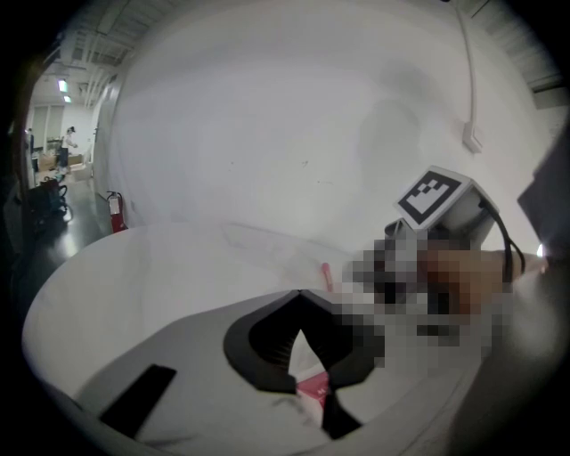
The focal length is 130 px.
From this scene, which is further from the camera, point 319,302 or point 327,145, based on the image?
point 327,145

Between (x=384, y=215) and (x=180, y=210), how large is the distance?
0.795 m

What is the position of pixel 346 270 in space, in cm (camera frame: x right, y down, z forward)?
(14.0, 11.8, 32.1)

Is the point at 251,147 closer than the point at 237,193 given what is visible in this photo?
Yes

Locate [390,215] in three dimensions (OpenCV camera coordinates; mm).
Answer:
(298, -28, 353)

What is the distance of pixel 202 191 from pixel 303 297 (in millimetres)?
534

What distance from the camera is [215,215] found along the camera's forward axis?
0.466 meters

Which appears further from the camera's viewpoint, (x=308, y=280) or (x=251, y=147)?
(x=251, y=147)

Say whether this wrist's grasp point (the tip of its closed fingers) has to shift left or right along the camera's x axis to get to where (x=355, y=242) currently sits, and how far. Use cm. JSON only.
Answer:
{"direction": "right", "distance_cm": 19.2}

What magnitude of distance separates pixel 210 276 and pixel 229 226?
16.2 centimetres

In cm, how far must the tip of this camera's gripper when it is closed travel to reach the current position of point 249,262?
15.7

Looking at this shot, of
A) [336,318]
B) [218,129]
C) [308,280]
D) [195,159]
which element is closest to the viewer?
[336,318]

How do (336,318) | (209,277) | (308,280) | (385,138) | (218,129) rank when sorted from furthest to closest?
1. (218,129)
2. (385,138)
3. (308,280)
4. (209,277)
5. (336,318)

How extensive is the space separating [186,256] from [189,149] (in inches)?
19.06

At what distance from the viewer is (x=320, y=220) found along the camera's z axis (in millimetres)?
399

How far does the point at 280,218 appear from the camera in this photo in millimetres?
422

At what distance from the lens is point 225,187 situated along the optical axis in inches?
16.90

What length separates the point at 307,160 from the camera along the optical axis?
360 mm

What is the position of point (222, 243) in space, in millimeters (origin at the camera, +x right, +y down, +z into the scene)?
(-143, 39, 254)

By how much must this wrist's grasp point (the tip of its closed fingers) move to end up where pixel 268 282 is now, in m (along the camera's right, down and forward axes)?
(-0.048, 0.045, 0.102)

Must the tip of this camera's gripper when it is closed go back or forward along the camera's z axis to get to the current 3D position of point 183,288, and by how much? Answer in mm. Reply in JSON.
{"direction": "forward", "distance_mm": 31}

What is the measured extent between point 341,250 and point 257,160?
15.24 inches

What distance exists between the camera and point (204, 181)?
0.439m

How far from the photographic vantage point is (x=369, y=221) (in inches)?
14.63

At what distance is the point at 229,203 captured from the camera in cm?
44.2

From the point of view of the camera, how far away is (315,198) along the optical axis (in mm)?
384

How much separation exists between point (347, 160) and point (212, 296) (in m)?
0.423
